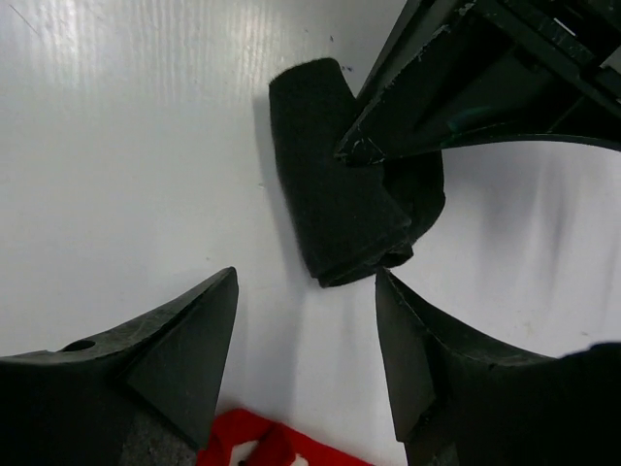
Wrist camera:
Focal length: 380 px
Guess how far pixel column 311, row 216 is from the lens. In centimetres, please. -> 17.5 centimetres
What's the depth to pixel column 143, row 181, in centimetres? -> 17.3 centimetres
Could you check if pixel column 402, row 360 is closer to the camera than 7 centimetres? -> Nope
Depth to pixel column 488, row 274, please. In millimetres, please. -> 253 millimetres
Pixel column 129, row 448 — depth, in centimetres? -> 7.1 centimetres
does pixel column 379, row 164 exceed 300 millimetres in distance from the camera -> Nope
